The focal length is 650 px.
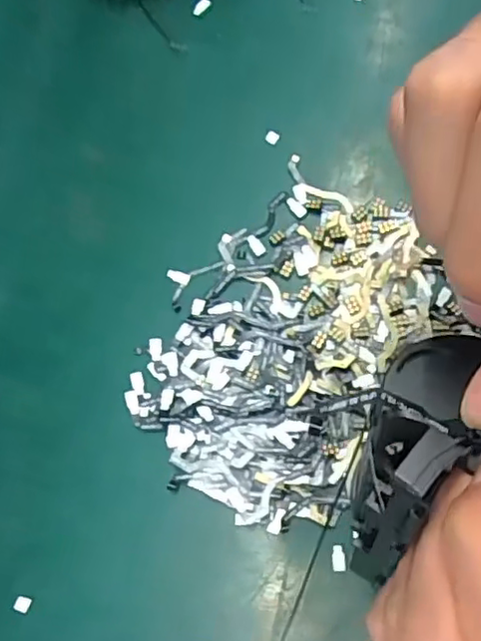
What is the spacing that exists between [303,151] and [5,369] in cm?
18.3

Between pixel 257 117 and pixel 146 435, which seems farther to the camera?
pixel 257 117

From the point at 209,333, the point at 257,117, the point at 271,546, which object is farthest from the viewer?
the point at 257,117

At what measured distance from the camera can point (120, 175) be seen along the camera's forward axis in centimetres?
34.1

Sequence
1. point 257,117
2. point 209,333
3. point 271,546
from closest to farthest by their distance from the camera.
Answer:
1. point 271,546
2. point 209,333
3. point 257,117

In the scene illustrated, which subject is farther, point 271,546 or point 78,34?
point 78,34

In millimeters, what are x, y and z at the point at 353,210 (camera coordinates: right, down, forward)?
(57, -53, 325)

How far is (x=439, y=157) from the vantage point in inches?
5.47

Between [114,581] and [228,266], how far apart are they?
0.511ft

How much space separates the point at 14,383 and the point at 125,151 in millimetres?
128

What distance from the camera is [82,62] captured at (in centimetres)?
37.5

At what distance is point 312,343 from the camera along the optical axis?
0.303 metres

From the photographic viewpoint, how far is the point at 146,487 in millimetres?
290

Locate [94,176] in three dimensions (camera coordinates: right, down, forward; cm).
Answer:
(-7.2, -7.0, 34.4)

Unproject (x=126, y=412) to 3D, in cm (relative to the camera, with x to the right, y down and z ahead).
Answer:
(-5.2, 4.4, 30.3)

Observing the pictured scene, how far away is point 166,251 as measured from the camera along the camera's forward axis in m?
0.328

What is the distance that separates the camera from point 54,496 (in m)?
0.295

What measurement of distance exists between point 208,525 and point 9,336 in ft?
0.440

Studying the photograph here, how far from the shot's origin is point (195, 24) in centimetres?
37.5

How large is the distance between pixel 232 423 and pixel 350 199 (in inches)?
5.08

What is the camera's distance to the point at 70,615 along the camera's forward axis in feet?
0.909

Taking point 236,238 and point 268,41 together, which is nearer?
point 236,238

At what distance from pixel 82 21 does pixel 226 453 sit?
25.4 cm
